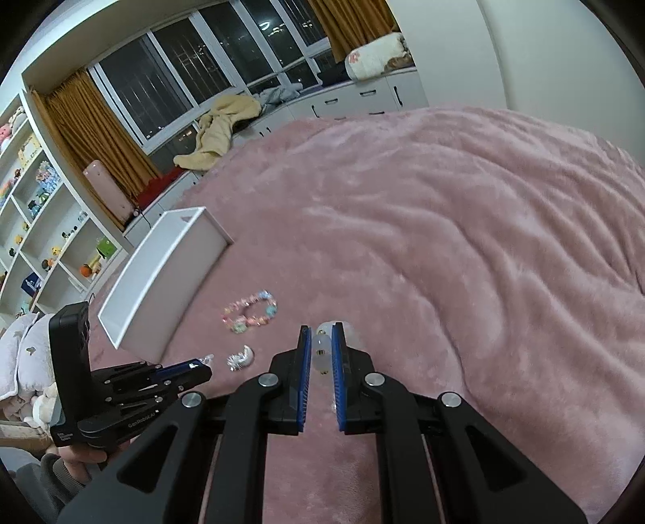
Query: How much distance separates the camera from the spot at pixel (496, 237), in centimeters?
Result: 20.2
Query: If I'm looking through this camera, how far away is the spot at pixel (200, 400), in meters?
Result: 0.064
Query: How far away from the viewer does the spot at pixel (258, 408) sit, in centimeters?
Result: 6.5
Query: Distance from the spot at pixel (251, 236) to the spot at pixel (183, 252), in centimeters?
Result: 12.8
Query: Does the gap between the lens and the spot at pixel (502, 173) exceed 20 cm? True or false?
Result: True.
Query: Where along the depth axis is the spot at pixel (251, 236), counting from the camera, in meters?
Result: 0.440
